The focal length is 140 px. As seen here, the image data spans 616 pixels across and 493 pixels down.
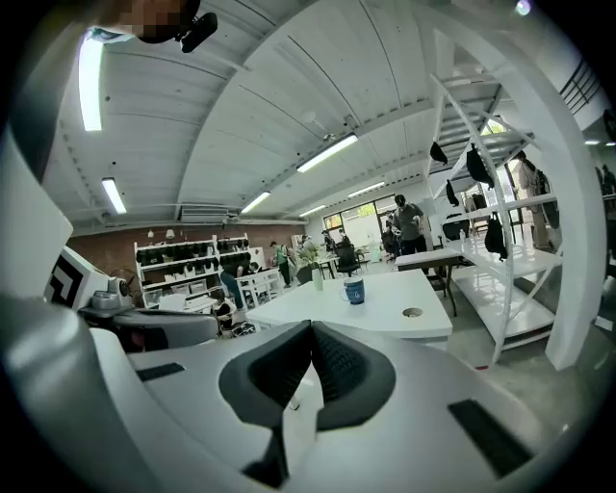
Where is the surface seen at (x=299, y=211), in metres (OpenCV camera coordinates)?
(-0.475, -1.684, 6.788)

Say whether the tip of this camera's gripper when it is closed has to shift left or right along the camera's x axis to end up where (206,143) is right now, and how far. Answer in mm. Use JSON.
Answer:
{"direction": "left", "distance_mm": 2005}

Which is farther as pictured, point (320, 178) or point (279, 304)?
point (320, 178)

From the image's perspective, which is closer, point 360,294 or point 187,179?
point 360,294

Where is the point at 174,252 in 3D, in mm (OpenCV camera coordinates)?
(-4383, 189, 3741)

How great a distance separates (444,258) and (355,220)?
5223 millimetres

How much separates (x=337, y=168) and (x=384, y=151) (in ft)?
5.447

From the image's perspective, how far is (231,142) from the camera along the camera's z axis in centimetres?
238.8

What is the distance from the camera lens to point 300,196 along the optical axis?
6.382 m

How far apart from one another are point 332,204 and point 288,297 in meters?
6.013

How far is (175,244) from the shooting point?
12.494 ft

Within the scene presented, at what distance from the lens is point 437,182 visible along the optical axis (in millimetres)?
4761

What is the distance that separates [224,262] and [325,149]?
4913 mm

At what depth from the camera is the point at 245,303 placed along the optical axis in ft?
12.752

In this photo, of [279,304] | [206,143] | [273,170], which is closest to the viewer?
[279,304]

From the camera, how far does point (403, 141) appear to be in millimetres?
3368

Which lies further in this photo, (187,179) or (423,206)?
(423,206)

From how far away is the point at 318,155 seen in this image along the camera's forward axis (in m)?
2.884

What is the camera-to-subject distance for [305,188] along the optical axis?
18.410 feet

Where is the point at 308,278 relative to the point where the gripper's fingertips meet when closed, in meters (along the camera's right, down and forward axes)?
(-0.023, 0.641, 3.031)

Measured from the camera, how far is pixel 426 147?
3.657 m

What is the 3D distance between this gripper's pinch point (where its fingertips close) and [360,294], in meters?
0.666

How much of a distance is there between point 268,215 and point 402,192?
6459 millimetres

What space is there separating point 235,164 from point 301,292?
3557 mm

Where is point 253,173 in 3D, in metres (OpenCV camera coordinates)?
(-1.592, -2.072, 3.739)

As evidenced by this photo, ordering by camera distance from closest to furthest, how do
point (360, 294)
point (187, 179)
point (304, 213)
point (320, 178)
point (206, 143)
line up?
point (360, 294) < point (206, 143) < point (187, 179) < point (320, 178) < point (304, 213)

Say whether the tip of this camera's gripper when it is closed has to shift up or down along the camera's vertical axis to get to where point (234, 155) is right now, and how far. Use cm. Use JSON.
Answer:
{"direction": "up", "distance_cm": 212.3}
